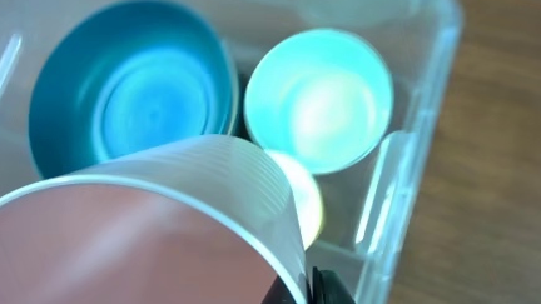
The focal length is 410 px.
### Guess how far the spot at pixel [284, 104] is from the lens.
About 382 millimetres.

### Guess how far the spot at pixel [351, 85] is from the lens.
About 368 millimetres.

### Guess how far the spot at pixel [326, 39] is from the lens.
About 339 millimetres.

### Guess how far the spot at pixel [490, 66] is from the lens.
About 361 millimetres.

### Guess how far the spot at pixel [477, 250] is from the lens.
About 333 millimetres.

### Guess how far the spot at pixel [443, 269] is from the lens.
About 338 millimetres.

